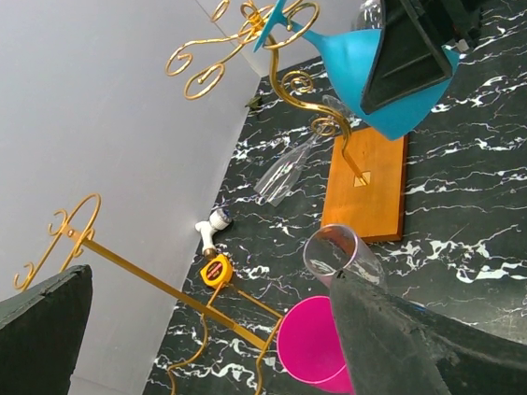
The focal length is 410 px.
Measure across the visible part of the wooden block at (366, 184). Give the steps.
Real size ≈ 12.3 cm
Opposite edges: (328, 182), (404, 187)
Size in pixels = √((404 - 328)² + (187 - 182)²) = 76 px
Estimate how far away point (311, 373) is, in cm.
40.0
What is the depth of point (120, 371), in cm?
70.7
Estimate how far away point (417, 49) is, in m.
0.32
